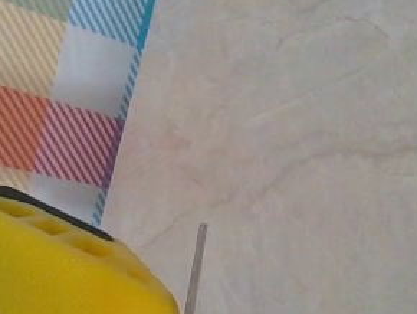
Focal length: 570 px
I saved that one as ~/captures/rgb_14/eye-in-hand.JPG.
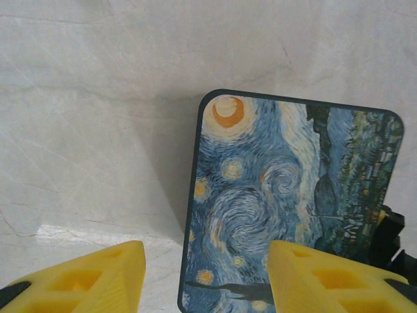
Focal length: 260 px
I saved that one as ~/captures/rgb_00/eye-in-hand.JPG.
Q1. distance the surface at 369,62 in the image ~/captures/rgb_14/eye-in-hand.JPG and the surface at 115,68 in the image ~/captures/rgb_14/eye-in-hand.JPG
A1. about 41 cm

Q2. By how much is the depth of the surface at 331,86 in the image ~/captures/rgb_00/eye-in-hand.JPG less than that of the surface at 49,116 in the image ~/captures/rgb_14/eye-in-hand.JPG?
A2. 37 cm

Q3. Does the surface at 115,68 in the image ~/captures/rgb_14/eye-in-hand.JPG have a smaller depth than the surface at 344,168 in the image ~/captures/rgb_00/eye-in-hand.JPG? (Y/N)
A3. N

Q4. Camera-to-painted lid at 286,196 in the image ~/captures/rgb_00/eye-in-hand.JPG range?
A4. about 17 cm

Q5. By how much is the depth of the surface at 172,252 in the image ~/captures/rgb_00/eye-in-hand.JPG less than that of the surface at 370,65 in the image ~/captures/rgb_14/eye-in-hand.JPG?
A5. 7 cm

